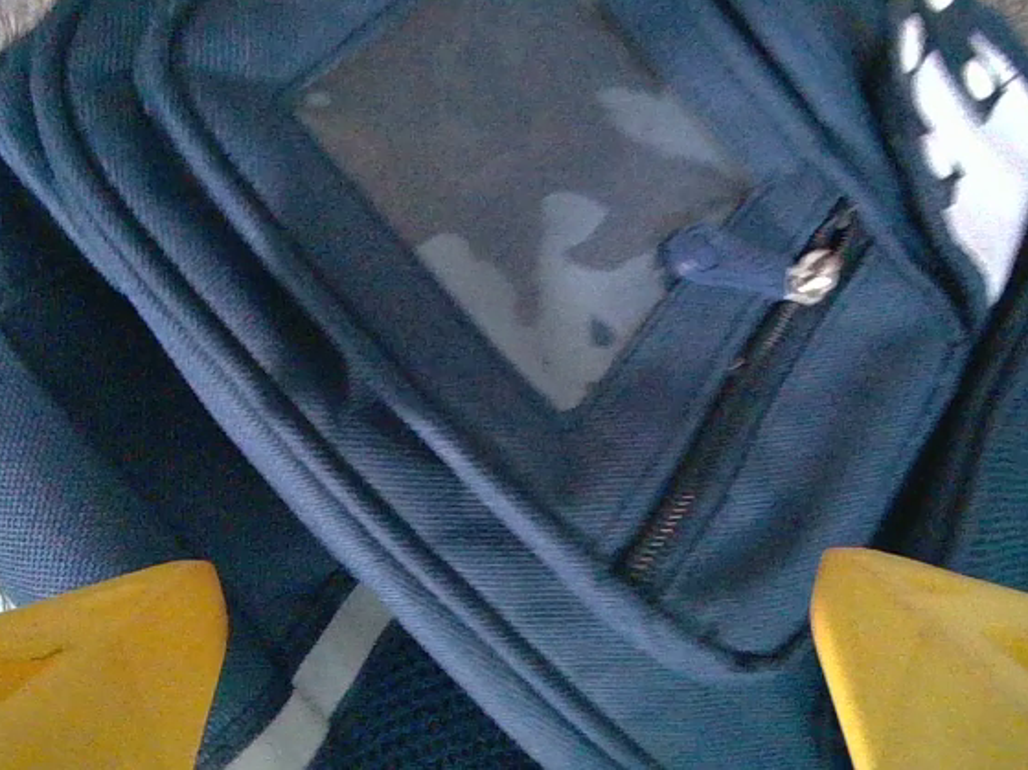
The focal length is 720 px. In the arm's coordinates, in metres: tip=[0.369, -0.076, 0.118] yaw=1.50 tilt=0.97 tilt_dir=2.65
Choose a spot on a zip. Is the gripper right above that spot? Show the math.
Zip: at (826, 263)
Spot straight below the gripper: (428, 599)
Gap right in the picture: about 0.088 m
Gap up in the picture: about 0.072 m
Picture right, in the arm's axes = (cos(yaw), sin(yaw)) = (cos(1.50), sin(1.50)) = (0.071, 0.997)
Picture up, in the arm's axes = (-sin(yaw), cos(yaw)) = (-0.997, 0.071)
Move = gap right * picture right + gap up * picture up = 0.088 * (0.071, 0.997) + 0.072 * (-0.997, 0.071) = (-0.066, 0.093) m
Goal = tip + move = (0.369, -0.076) + (-0.066, 0.093) = (0.303, 0.017) m
Distance to move = sqrt((-0.066)^2 + 0.093^2) = 0.114 m
Lined up (within 0.02 m)? 0.114 >= 0.02, so no
